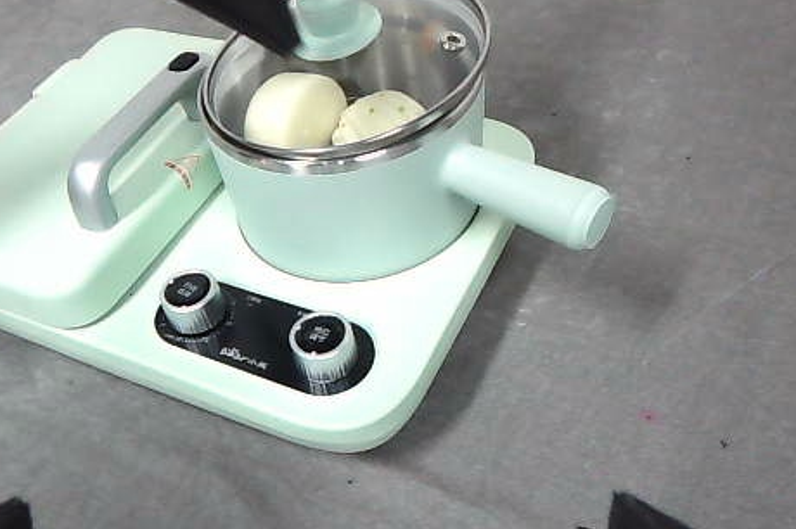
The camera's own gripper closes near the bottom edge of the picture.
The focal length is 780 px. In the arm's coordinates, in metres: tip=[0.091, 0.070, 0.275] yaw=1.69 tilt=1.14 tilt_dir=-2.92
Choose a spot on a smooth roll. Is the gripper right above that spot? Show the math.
Smooth roll: pixel (296, 108)
Where the gripper would land: below the picture
Error right in the picture ≈ -0.040 m
Error up in the picture ≈ 0.326 m
Picture right, in the arm's axes = (cos(yaw), sin(yaw)) = (cos(1.69), sin(1.69)) = (-0.119, 0.993)
Picture up, in the arm's axes = (-sin(yaw), cos(yaw)) = (-0.993, -0.119)
Move = error right × picture right + error up × picture up = -0.040 × (-0.119, 0.993) + 0.326 × (-0.993, -0.119) = (-0.319, -0.079) m
Target = tip + move = (0.091, 0.070) + (-0.319, -0.079) = (-0.228, -0.009) m
Length of the move = √((-0.319)² + (-0.079)²) = 0.329 m
Lined up (within 0.02 m)? 0.329 ≥ 0.02, so no
